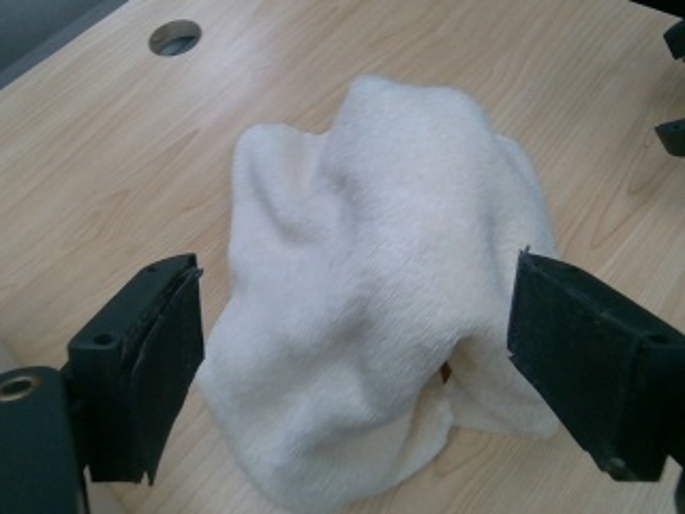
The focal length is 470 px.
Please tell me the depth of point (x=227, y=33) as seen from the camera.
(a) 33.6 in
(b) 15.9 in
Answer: b
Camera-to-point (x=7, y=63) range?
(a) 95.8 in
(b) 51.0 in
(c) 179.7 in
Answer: b
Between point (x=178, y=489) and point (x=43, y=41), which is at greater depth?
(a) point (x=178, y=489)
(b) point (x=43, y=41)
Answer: b
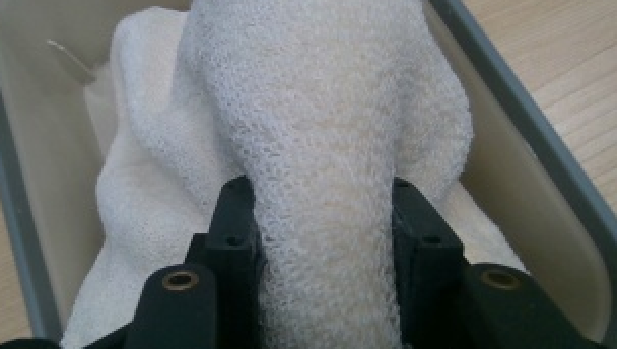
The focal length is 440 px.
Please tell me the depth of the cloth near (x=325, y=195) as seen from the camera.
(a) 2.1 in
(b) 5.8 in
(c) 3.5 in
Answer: c
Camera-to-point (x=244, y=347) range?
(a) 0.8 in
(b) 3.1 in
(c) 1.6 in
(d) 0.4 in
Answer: b
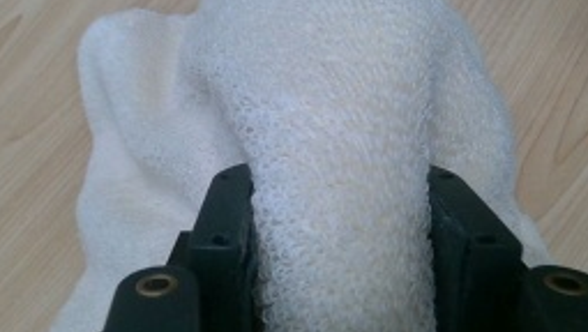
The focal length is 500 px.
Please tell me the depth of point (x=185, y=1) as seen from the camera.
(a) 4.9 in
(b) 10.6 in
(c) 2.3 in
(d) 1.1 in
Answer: b
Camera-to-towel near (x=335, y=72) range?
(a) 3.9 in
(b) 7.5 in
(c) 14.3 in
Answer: a
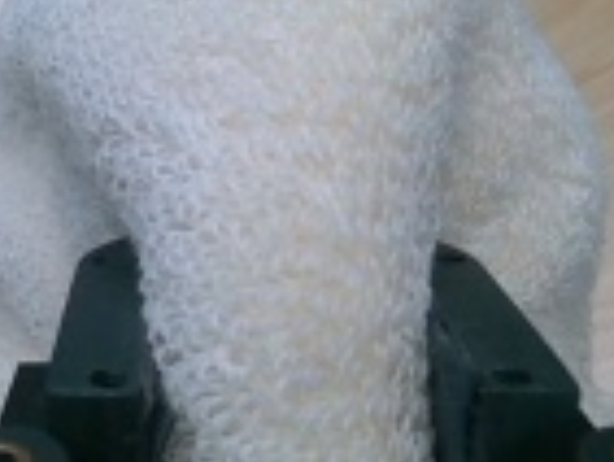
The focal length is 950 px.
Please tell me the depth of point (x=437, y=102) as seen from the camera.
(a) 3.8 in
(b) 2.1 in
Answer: a
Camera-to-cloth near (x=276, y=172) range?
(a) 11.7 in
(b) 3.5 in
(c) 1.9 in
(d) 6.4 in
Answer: b
